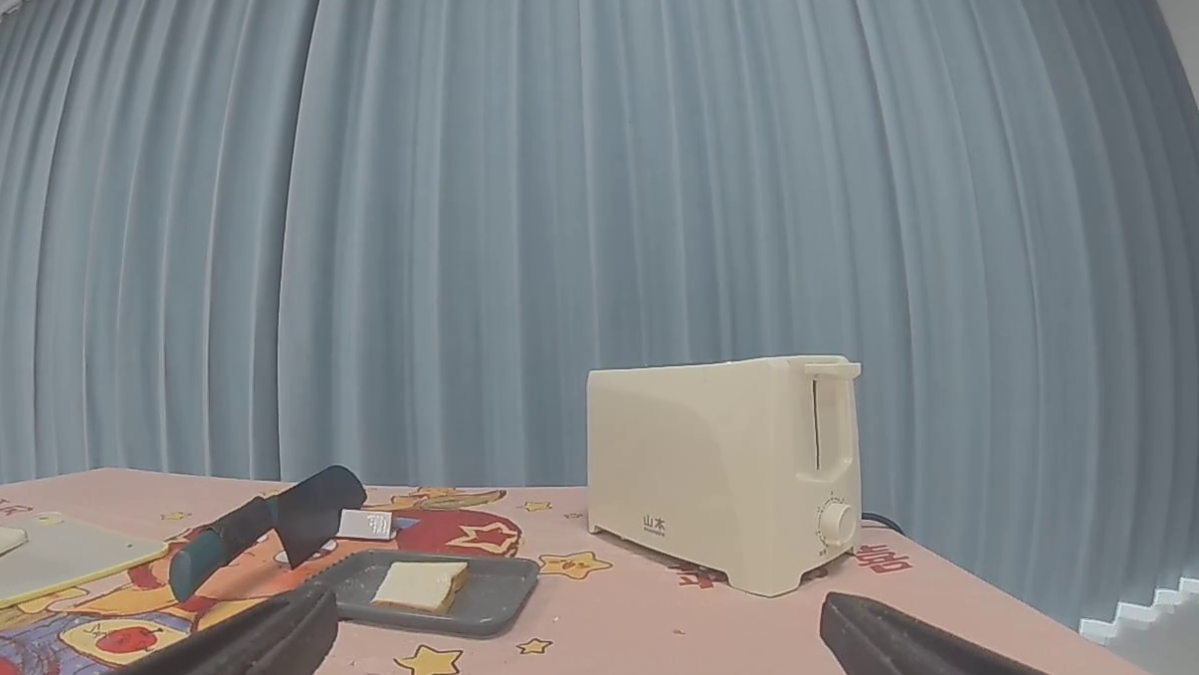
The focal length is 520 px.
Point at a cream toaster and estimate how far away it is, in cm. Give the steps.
Location: (732, 469)
Edges: (723, 363), (724, 574)
Span in pixels = √((724 - 723)² + (574 - 363)²) = 211 px
Actual span ≈ 15.0 cm
Distance = focal length × actual span / span in pixels = 520 × 15.0 / 211 = 37.0 cm
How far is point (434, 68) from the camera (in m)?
1.275
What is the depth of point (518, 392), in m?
1.202
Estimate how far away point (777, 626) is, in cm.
27.6
